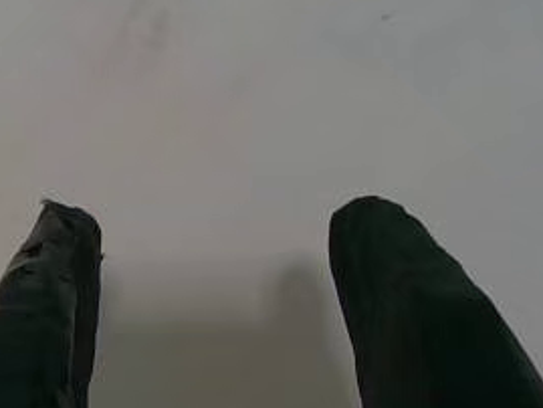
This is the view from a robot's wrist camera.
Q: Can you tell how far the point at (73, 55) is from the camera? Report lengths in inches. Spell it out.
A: seven inches
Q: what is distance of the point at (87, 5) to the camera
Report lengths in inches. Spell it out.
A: seven inches
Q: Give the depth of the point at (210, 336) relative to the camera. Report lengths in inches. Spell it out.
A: five inches
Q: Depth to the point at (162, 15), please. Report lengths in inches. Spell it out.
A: seven inches
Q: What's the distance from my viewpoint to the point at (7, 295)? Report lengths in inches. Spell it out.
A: three inches
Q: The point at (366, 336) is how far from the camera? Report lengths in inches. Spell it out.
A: four inches
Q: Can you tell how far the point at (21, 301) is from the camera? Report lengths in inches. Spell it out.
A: three inches
